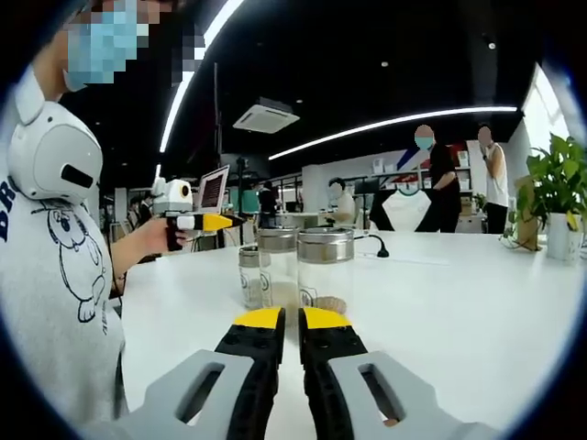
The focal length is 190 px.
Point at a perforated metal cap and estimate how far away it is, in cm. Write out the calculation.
Pixel: (321, 245)
Edge pixels: (297, 245), (353, 245)
Apparent span = 353 - 297 = 56 px
Actual span ≈ 5.1 cm
Distance from the camera = focal length × actual span / apparent span = 190 × 5.1 / 56 = 17.3 cm
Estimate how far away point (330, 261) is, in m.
0.162
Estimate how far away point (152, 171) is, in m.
4.446
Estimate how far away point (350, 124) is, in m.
3.819
